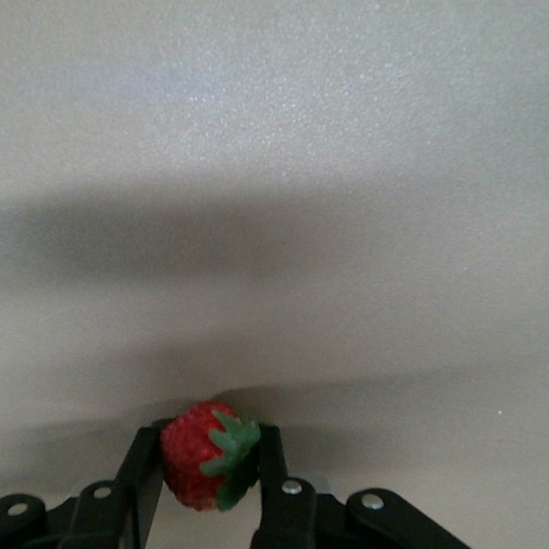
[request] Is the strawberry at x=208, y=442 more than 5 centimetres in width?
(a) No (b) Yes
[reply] (a)
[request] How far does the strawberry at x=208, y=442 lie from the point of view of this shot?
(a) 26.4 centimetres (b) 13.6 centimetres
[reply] (b)
